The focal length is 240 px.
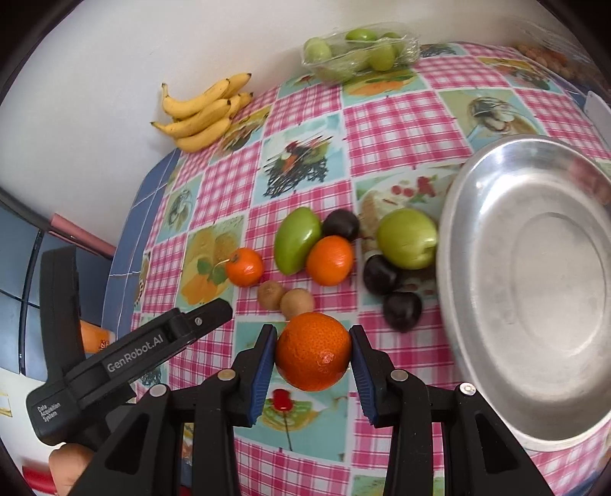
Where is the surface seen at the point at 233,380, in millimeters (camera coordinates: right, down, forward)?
(-28, 40, 75)

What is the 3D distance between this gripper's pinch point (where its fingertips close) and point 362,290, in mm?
64

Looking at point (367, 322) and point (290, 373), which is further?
point (367, 322)

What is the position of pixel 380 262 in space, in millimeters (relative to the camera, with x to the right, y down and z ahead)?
(48, -4, 154)

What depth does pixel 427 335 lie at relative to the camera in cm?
14.3

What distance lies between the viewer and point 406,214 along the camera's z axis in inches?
5.52

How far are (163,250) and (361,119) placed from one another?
36.3 centimetres

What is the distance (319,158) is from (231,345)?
0.221 meters

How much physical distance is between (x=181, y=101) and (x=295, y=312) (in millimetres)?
495

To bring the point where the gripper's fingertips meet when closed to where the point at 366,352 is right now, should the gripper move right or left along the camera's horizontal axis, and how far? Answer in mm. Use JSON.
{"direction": "right", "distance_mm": 23}

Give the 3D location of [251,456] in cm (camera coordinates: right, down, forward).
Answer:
(-5.5, 17.5, 16.3)

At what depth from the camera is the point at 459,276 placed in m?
0.127

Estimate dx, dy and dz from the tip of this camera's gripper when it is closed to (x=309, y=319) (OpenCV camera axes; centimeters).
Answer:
(-0.1, -1.2, -1.8)

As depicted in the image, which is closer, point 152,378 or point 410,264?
point 410,264

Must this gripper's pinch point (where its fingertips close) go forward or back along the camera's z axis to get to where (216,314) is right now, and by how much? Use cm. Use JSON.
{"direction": "forward", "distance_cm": 2.5}

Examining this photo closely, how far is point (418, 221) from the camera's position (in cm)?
13.3

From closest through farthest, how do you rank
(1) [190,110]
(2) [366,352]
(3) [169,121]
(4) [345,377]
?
(2) [366,352]
(4) [345,377]
(1) [190,110]
(3) [169,121]

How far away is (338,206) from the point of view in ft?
0.689

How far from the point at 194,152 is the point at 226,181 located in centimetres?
20.6

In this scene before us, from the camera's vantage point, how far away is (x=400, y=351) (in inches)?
5.82

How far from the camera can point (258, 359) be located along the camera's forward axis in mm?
90

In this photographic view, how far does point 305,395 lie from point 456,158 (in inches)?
9.64

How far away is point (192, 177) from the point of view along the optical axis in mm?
379

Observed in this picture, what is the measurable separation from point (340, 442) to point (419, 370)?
3.17 inches

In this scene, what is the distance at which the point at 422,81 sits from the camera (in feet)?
0.688

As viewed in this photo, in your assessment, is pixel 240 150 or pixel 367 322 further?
pixel 240 150

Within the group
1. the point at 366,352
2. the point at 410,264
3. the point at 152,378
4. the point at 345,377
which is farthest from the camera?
the point at 152,378
